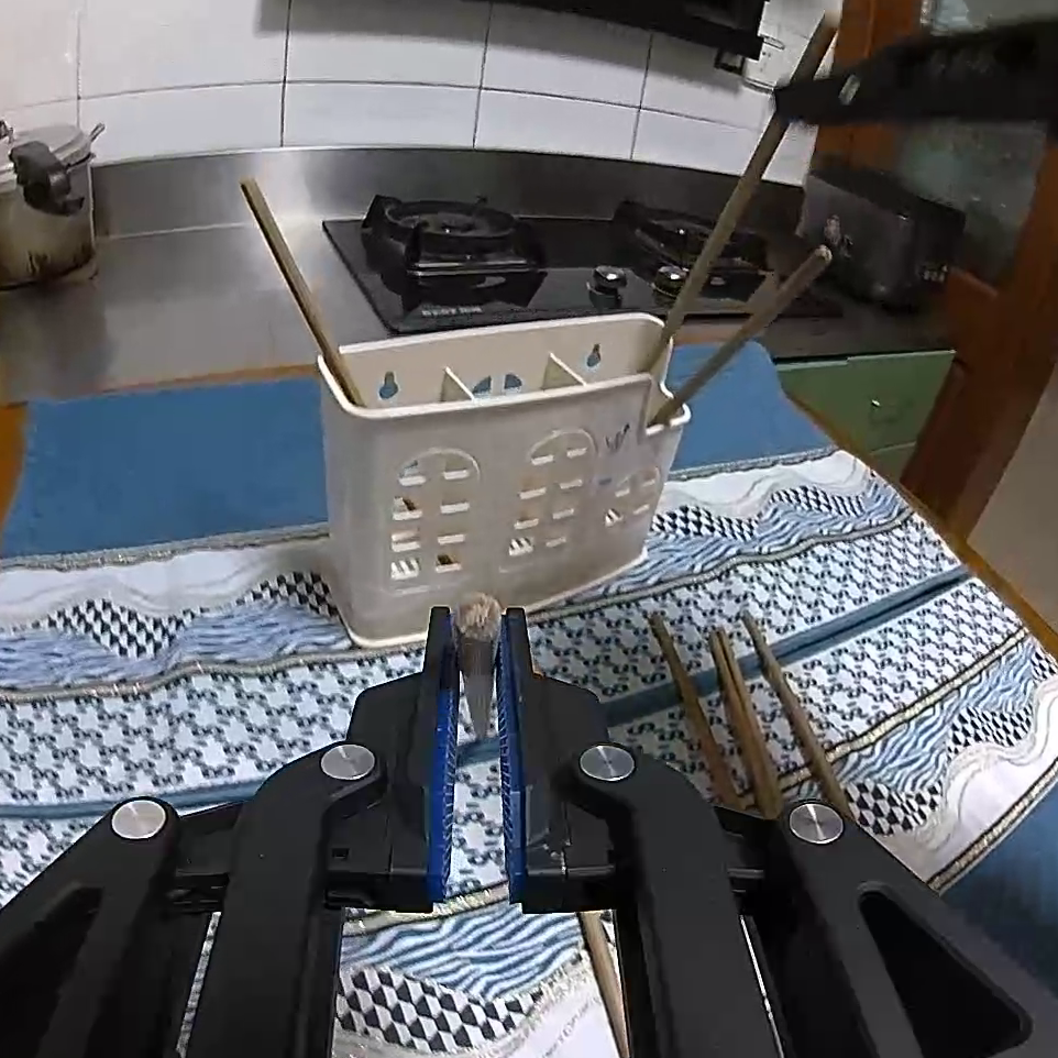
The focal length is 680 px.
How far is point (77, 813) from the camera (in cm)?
23.4
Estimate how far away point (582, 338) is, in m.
0.366
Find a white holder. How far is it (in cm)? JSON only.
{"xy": [506, 463], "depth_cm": 30.3}
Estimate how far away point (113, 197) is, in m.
0.879
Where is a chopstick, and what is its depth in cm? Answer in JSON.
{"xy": [310, 309], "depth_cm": 27.9}
